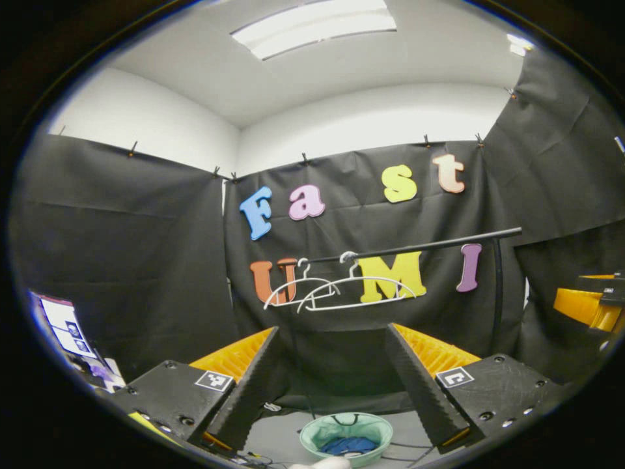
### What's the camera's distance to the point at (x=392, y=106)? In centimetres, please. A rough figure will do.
130 centimetres.

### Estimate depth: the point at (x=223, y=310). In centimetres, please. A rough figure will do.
108 centimetres.

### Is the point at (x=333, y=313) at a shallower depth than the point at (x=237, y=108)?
Yes.

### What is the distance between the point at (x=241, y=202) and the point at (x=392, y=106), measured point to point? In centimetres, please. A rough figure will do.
145 centimetres.

